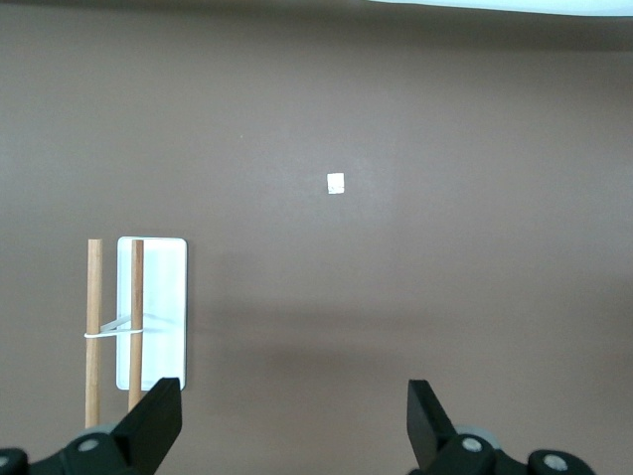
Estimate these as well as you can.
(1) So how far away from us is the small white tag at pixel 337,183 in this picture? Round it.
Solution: 0.60 metres
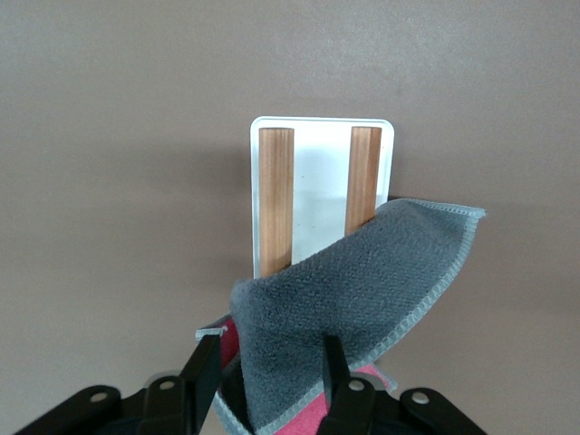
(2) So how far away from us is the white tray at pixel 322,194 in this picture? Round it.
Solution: 0.28 metres
